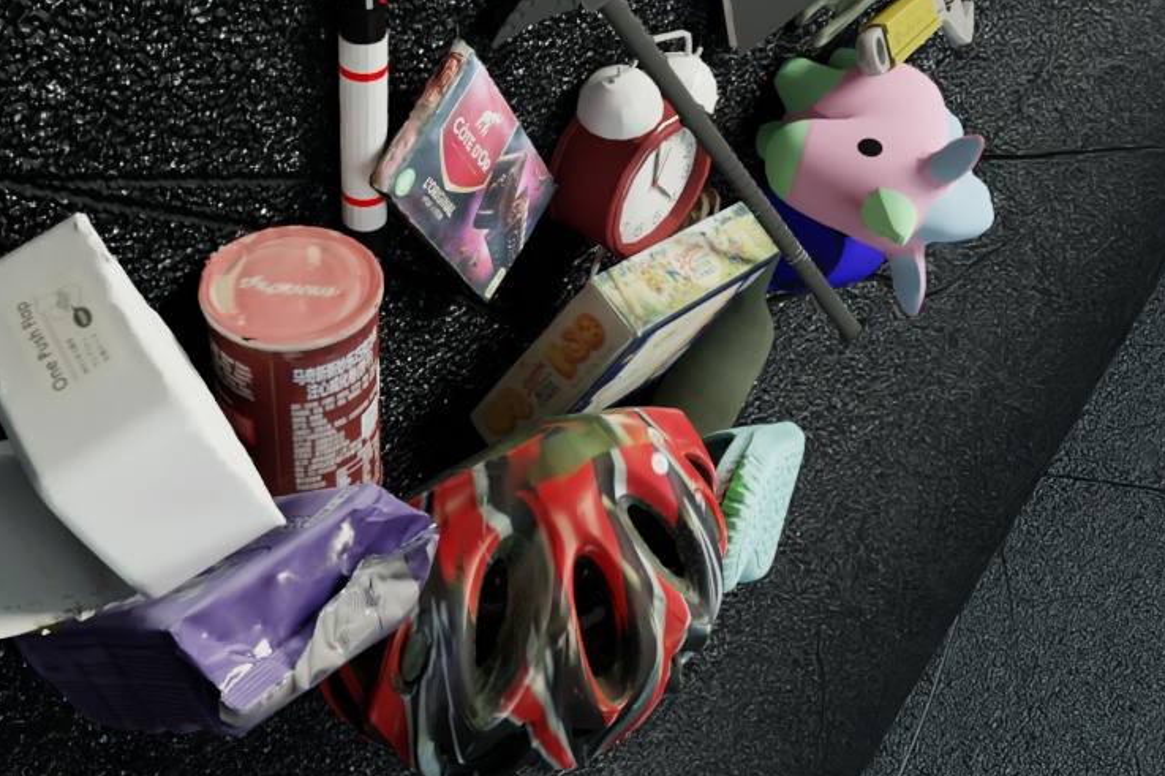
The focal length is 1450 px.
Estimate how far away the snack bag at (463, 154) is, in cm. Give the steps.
Opposite edges: (461, 40), (486, 300)
Real size ≈ 12.3 cm
Apparent size = √((486 − 461)² + (300 − 40)²) = 261 px
Depth = focal length × real size / apparent size = 1450 × 12.3 / 261 = 68.3 cm
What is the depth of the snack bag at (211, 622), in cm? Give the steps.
Opposite edges: (76, 709), (433, 519)
Real size ≈ 15.6 cm
Apparent size = √((433 − 76)² + (709 − 519)²) = 404 px
Depth = focal length × real size / apparent size = 1450 × 15.6 / 404 = 56.0 cm
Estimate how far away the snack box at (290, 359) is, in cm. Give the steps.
Opposite edges: (286, 225), (286, 495)
Real size ≈ 11.5 cm
Apparent size = 495 − 225 = 270 px
Depth = focal length × real size / apparent size = 1450 × 11.5 / 270 = 61.8 cm
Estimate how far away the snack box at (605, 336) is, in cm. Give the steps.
Opposite edges: (486, 442), (747, 208)
Real size ≈ 20.0 cm
Apparent size = √((747 − 486)² + (442 − 208)²) = 351 px
Depth = focal length × real size / apparent size = 1450 × 20.0 / 351 = 82.6 cm
